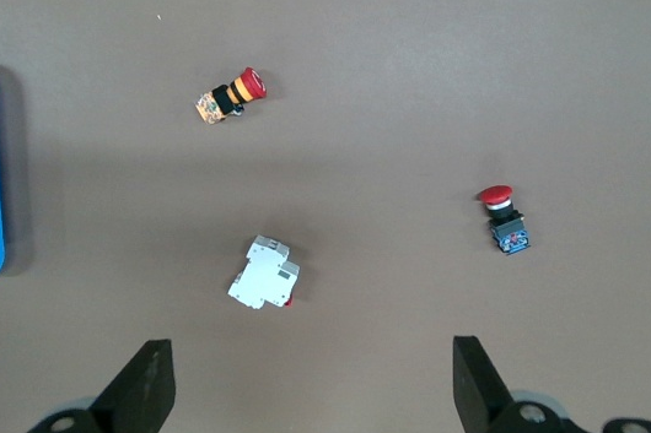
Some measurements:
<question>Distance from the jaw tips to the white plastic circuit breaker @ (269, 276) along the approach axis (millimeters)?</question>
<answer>About 394mm along the axis.</answer>
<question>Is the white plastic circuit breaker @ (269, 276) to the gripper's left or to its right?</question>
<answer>The answer is left.</answer>
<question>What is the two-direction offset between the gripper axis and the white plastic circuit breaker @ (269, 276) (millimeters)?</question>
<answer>Move the gripper 74mm left and 109mm down.</answer>
